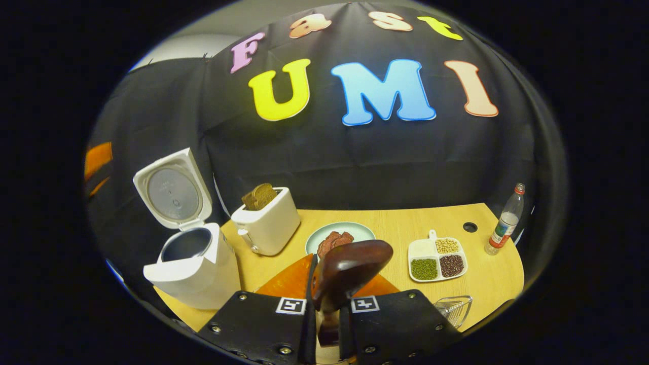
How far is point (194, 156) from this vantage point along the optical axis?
0.664 meters

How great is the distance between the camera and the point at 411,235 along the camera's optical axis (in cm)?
42.3

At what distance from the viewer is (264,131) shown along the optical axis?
0.661 metres

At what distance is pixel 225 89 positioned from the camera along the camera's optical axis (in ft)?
1.852

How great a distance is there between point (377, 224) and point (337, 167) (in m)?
0.293

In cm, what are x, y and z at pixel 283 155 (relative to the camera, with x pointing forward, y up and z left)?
(69.0, 15.0, 18.7)

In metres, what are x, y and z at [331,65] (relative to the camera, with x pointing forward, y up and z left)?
(0.471, 0.532, -0.024)

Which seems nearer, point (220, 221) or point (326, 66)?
point (326, 66)

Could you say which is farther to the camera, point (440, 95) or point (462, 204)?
point (462, 204)

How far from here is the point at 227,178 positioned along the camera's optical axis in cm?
74.0

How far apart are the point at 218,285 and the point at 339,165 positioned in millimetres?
593

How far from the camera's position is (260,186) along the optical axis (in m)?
0.470

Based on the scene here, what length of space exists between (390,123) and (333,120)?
21.0cm

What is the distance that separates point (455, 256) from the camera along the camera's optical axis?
0.275m

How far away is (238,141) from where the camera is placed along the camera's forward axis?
681 millimetres

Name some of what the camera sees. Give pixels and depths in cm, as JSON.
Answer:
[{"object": "wooden spoon", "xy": [349, 270], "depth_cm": 5.7}]

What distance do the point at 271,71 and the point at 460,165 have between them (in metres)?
0.896

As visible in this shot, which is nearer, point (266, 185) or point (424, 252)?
point (424, 252)
